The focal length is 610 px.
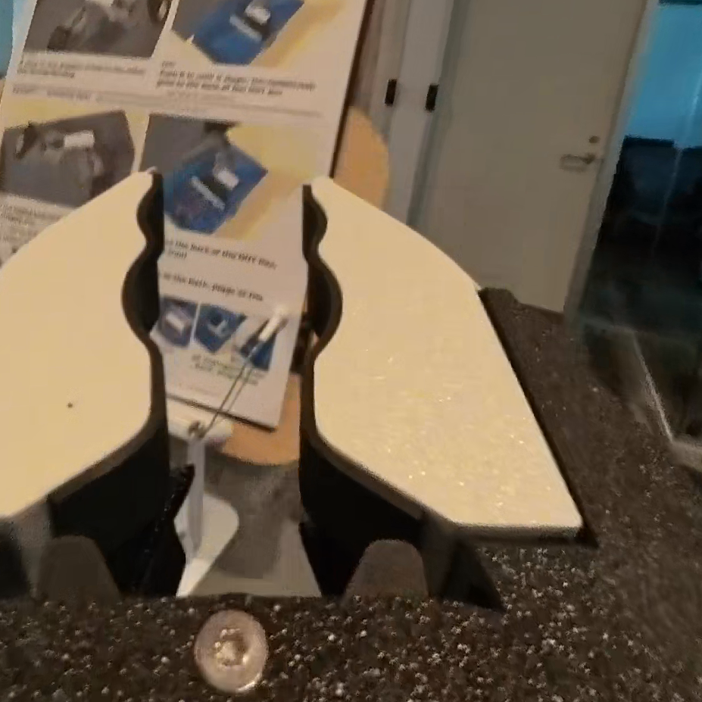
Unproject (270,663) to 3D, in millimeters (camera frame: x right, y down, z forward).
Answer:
(-7, 24, 54)

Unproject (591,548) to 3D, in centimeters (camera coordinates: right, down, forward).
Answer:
(2.2, 1.8, 7.0)

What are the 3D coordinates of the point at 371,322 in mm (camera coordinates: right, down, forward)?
(2, -5, 89)

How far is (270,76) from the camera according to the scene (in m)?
0.378

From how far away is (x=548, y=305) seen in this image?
3.821 meters

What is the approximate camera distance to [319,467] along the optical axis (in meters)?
0.075

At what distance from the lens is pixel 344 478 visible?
0.073 metres

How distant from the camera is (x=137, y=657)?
51 millimetres

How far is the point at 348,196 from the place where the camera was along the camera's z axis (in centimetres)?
11.5

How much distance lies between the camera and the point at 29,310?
0.266 feet

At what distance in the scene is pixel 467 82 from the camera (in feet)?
11.380

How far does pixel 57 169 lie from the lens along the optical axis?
16.17 inches
